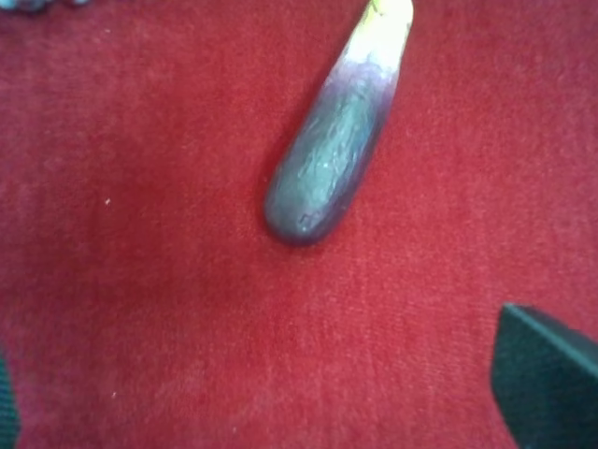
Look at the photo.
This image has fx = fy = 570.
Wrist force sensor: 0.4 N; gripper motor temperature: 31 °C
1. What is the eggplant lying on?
The eggplant is lying on a red cloth surface.
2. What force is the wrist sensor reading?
0.4 N
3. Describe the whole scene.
A long purple eggplant with a pale end lies on a red, fabric-like surface with a few tiny light specks. Dark, blurry shapes, likely parts of the gripper, show at the lower left and right edges. A small part of another greyish object is visible at the top left corner.
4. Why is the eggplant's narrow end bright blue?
The narrow end isn't bright blue; it is a pale yellowish white.
5. Let me know the depth of the spot at (239, 421). I need it in centimeters.
31.3 cm.
6. Depth to the spot at (358, 147), please. I need it in centimeters.
28.9 cm.
